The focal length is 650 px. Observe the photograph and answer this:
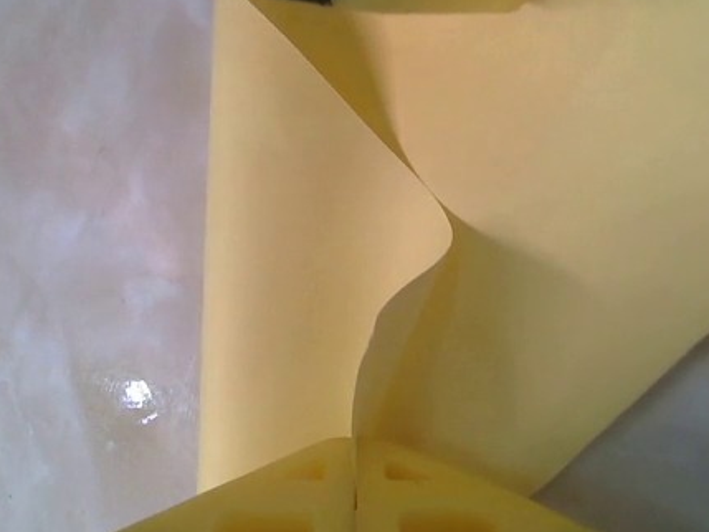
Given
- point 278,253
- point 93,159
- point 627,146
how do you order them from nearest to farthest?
point 627,146 → point 278,253 → point 93,159

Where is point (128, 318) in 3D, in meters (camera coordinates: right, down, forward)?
(-0.043, 0.010, 0.125)

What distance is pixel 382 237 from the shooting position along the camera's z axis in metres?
0.098

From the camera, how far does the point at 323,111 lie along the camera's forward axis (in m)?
0.104

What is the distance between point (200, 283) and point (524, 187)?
6.0 centimetres

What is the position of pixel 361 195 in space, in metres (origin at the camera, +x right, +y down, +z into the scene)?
(0.001, -0.011, 0.100)

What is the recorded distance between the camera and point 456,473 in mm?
80

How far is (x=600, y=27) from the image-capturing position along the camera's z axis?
8.1 cm

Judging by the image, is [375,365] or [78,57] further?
[78,57]

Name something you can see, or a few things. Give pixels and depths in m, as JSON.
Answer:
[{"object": "sheet", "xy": [653, 154], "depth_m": 0.078}]

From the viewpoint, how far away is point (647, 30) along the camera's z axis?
7.8cm

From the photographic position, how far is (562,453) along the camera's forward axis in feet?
0.278

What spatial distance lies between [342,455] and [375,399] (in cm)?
1.4

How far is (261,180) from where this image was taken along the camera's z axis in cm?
10.9

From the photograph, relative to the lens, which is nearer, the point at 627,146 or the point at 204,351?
the point at 627,146

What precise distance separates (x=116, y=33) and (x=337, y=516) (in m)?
0.108

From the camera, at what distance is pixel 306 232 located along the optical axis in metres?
0.105

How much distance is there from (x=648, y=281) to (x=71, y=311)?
0.357ft
